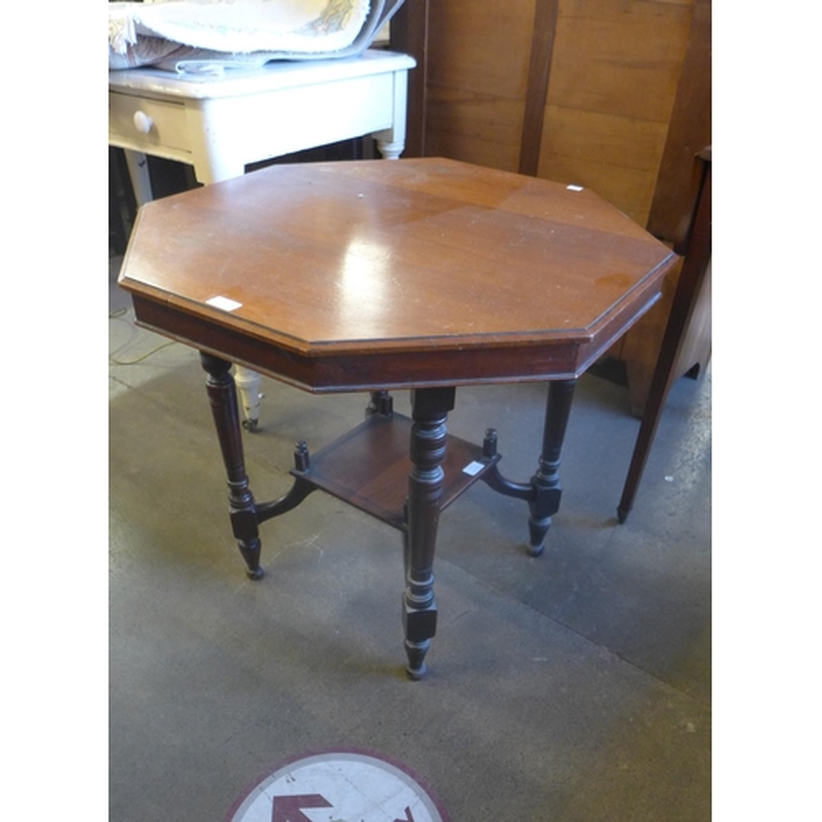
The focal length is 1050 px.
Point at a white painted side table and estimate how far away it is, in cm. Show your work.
Location: (253, 122)
Edges: (112, 145), (405, 89)
Size in pixels = sqrt((405 - 112)^2 + (145 - 89)^2) = 298 px
True size ≈ 69.2 cm
Depth = focal length * true size / size in pixels = 1050 * 69.2 / 298 = 243.8 cm
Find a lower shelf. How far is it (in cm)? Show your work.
Location: (388, 467)
Edges: (291, 472), (498, 461)
Size in pixels = sqrt((498 - 291)^2 + (472 - 461)^2) = 207 px
True size ≈ 44.2 cm
Depth = focal length * true size / size in pixels = 1050 * 44.2 / 207 = 224.2 cm
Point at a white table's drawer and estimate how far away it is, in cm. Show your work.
Location: (147, 122)
Edges: (109, 114), (188, 135)
Size in pixels = sqrt((188 - 109)^2 + (135 - 114)^2) = 82 px
True size ≈ 18.7 cm
Depth = focal length * true size / size in pixels = 1050 * 18.7 / 82 = 239.5 cm
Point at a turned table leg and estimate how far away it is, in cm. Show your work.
Location: (423, 523)
Edges: (413, 678), (433, 388)
Size in pixels = sqrt((433 - 413)^2 + (678 - 388)^2) = 291 px
True size ≈ 52.5 cm
Depth = focal length * true size / size in pixels = 1050 * 52.5 / 291 = 189.4 cm
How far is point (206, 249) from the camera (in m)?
1.859
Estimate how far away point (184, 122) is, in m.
2.338
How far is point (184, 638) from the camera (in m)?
2.191
